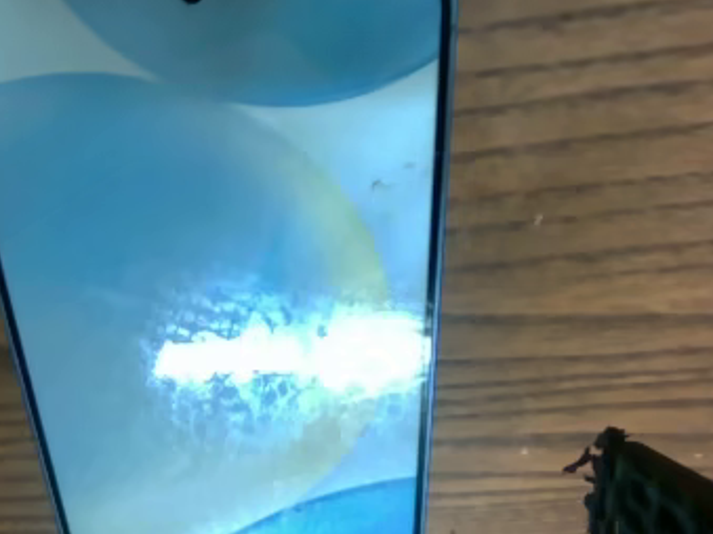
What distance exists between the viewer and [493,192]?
12.4 centimetres

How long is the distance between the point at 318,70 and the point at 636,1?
0.05 m

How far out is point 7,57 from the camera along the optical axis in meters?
0.09

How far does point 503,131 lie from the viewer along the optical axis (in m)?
0.12

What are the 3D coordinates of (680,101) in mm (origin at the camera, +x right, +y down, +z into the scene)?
(55, -28, 122)

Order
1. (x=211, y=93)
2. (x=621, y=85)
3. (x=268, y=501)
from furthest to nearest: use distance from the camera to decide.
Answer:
(x=268, y=501)
(x=621, y=85)
(x=211, y=93)

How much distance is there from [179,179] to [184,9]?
0.03 m

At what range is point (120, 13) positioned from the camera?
9.1cm

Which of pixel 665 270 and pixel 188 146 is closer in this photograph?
pixel 188 146

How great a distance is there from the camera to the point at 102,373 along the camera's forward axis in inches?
4.69

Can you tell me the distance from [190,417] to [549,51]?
0.09 meters

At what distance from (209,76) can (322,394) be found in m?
0.06

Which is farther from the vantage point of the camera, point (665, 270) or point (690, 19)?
point (665, 270)

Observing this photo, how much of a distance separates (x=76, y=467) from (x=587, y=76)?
117mm

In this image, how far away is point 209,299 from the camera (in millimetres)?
115

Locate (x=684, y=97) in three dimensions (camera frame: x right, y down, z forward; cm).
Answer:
(5.6, -2.9, 12.2)

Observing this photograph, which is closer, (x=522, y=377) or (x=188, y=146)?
(x=188, y=146)

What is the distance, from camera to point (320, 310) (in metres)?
0.12

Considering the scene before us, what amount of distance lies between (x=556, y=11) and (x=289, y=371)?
0.07m

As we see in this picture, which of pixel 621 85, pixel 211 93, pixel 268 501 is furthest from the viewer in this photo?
pixel 268 501

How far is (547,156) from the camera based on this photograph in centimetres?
12.3

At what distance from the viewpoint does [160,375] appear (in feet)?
0.40

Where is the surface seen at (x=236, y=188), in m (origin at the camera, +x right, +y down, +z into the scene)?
(-0.019, -0.012, 0.106)
